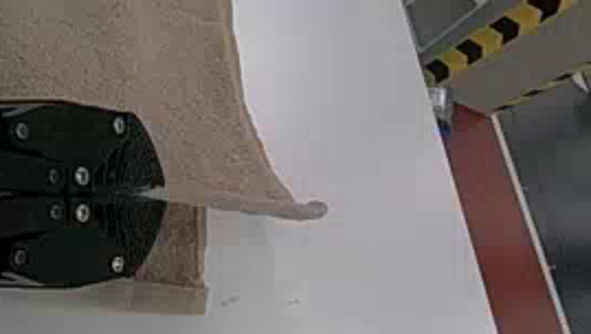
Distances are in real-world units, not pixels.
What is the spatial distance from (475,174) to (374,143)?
2.290 m

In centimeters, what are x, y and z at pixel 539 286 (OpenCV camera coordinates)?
(138.4, 67.9, 258.0)

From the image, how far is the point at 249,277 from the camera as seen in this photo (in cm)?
31.3

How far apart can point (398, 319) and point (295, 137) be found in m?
0.177

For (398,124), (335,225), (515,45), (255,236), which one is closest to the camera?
(255,236)

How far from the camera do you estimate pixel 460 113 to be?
2761 millimetres

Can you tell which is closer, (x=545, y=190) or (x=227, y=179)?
(x=227, y=179)

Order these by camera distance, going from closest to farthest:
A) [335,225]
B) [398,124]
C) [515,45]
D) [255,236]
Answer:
[255,236]
[335,225]
[398,124]
[515,45]

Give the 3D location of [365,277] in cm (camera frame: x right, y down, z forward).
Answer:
(5.8, 9.2, 38.7)

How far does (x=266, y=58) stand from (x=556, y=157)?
13.202 feet

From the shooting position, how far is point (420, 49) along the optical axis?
244.3 cm

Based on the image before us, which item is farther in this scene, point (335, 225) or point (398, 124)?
point (398, 124)

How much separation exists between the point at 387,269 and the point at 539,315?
8.136ft

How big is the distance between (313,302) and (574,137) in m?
4.991

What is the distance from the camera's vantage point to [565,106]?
4.751 m

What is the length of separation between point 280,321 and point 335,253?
81mm

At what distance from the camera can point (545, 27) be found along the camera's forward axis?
2.185 meters

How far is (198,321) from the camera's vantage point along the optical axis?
278 millimetres

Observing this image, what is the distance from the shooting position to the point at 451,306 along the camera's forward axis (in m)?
0.446

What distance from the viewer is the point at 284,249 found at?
343 mm

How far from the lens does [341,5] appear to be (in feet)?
1.782

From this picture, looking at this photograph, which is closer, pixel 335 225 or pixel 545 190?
pixel 335 225

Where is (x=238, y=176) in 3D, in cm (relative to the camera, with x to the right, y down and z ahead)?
(-3.9, 0.7, 33.8)
